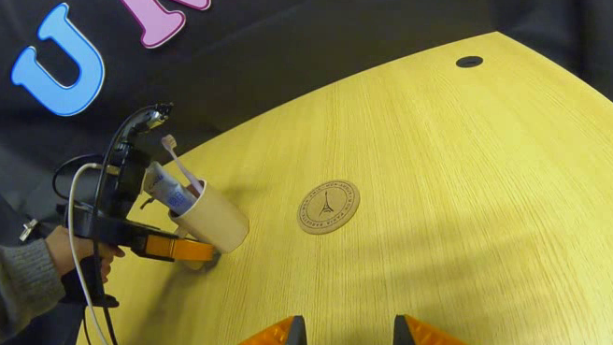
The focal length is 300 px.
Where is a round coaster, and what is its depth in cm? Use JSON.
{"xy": [330, 202], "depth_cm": 39.9}
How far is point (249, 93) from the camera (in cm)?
66.1
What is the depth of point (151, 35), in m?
0.46
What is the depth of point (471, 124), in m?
0.38
